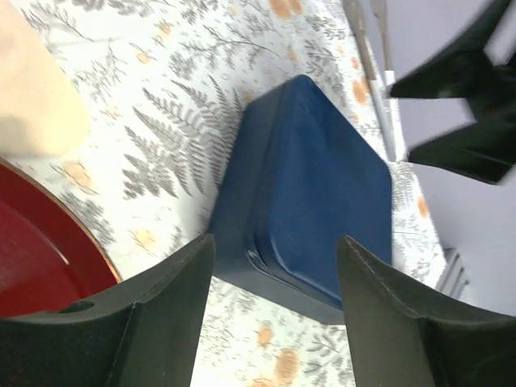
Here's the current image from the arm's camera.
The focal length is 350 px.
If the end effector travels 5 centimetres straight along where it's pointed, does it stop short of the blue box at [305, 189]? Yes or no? yes
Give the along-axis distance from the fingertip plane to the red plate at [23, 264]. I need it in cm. 0.7
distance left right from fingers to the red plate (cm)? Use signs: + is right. -13.3
